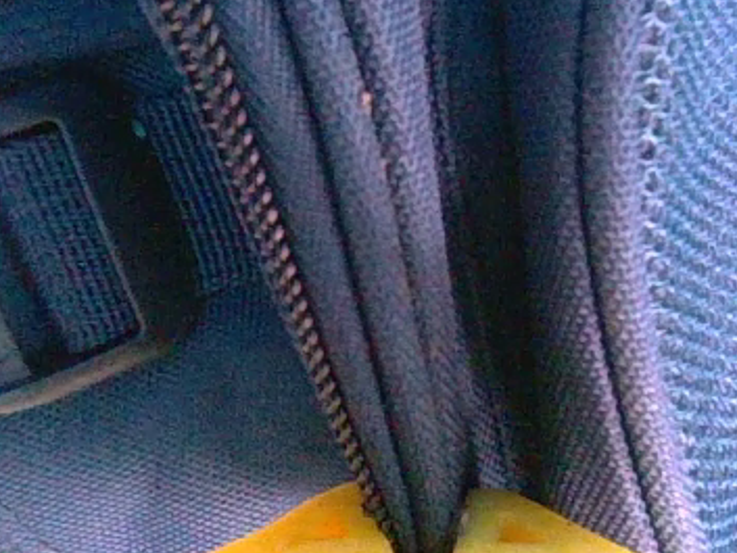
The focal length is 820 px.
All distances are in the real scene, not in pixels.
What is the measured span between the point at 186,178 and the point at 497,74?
0.04 meters

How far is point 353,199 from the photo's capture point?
70 mm

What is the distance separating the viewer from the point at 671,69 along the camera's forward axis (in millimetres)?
81

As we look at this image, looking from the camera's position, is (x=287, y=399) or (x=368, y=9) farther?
(x=287, y=399)

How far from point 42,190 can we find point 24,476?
1.55 inches

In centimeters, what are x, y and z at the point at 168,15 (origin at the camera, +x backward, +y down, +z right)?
(-6.4, -2.1, -1.6)

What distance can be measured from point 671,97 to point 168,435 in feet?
0.24

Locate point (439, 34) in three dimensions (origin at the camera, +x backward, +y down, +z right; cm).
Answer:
(-7.9, -2.4, 0.7)

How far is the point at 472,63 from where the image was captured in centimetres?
8.2

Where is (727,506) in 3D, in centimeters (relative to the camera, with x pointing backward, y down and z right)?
(-9.5, 2.7, 4.3)

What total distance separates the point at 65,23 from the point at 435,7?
4.3cm

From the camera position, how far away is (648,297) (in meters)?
0.08

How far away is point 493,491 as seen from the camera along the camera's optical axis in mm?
88

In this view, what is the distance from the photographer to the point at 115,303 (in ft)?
0.32

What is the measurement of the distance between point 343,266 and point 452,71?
0.079ft

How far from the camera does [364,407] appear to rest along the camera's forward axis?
75 millimetres

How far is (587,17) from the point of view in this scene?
0.08 metres

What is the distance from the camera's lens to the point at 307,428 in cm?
10.5

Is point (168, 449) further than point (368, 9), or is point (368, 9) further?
point (168, 449)

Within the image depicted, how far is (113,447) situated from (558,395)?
2.31 inches
